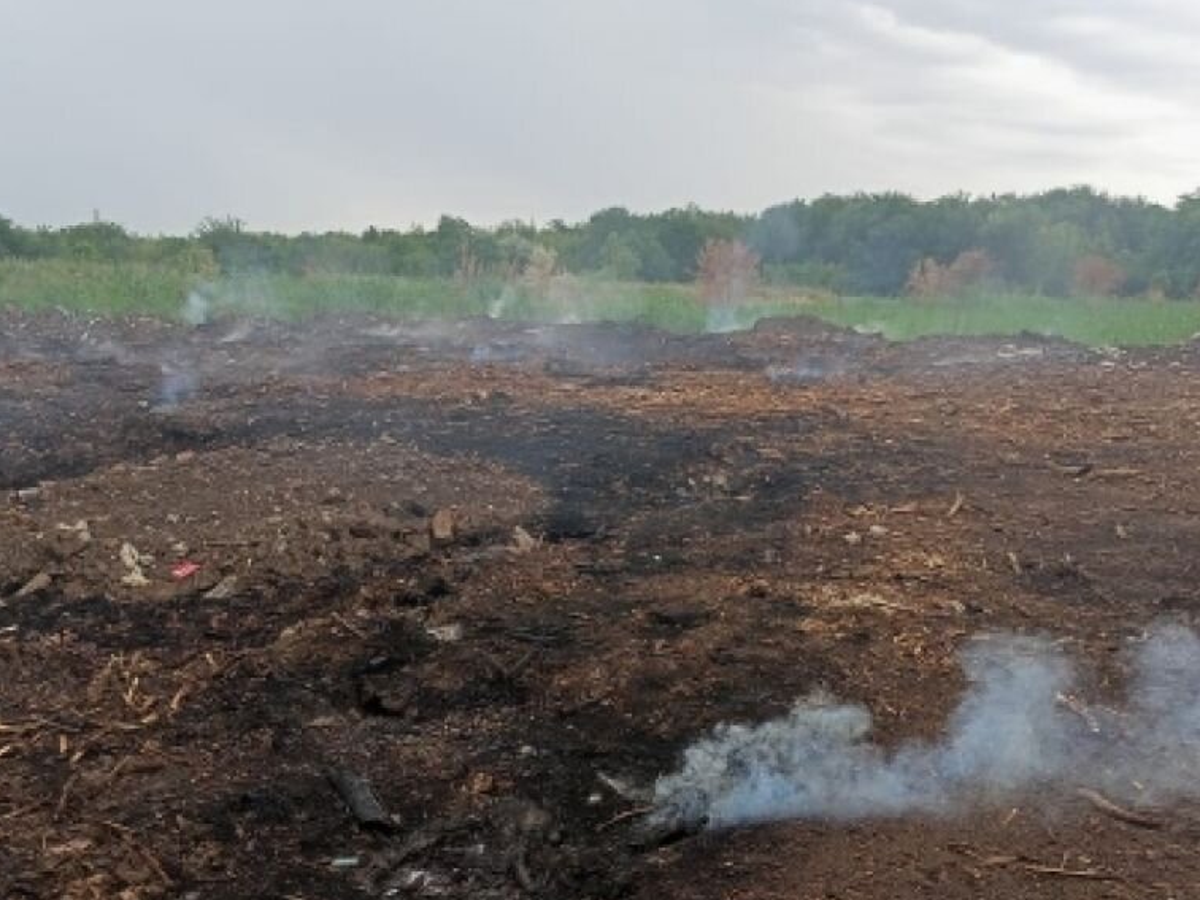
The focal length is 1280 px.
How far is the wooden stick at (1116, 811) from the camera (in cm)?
383.2
